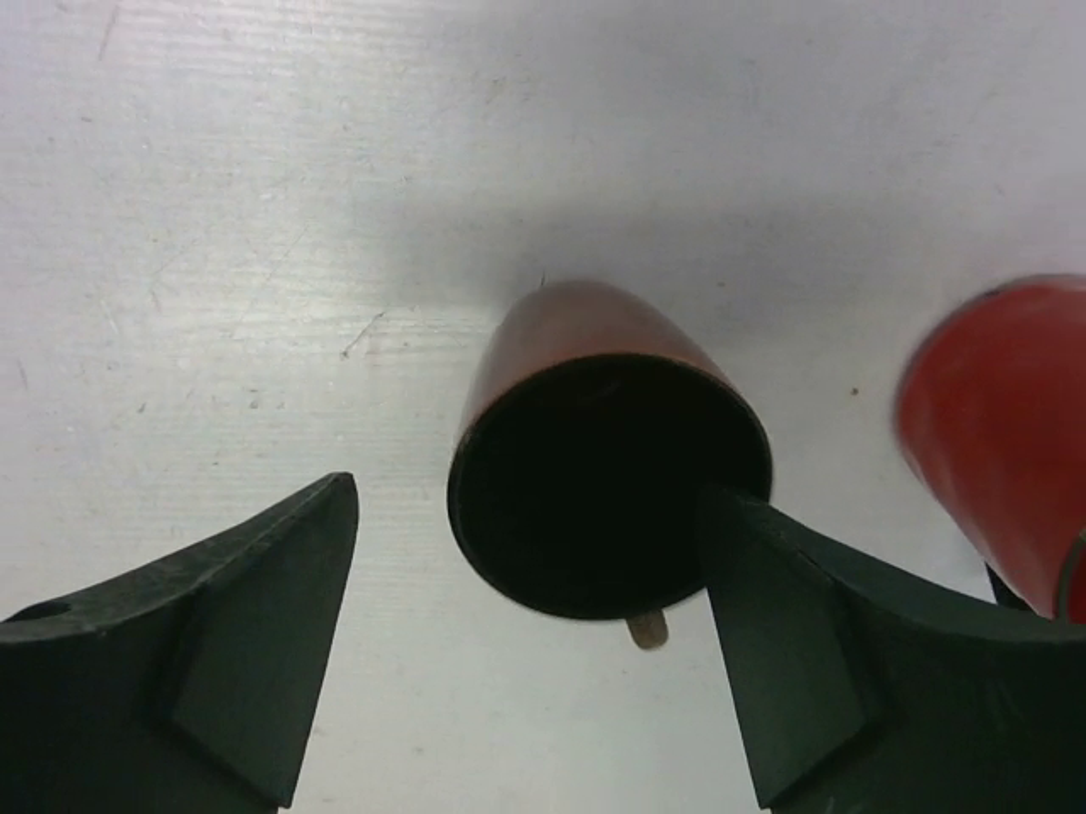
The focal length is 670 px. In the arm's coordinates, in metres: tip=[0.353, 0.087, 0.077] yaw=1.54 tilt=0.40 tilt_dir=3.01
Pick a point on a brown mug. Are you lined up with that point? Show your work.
Brown mug: at (603, 458)
Where the gripper would land: (525, 365)
Error right in the picture ≈ 0.022 m
Error up in the picture ≈ -0.016 m
Picture right, in the arm's axes = (cos(yaw), sin(yaw)) = (cos(1.54), sin(1.54)) = (0.031, 1.000)
Picture up, in the arm's axes = (-sin(yaw), cos(yaw)) = (-1.000, 0.031)
Move = error right × picture right + error up × picture up = 0.022 × (0.031, 1.000) + (-0.016) × (-1.000, 0.031) = (0.017, 0.022) m
New position = tip + move = (0.353, 0.087) + (0.017, 0.022) = (0.370, 0.109) m
Length of the move = √(0.017² + 0.022²) = 0.028 m
Lined up (within 0.02 m)? 0.028 ≥ 0.02, so no
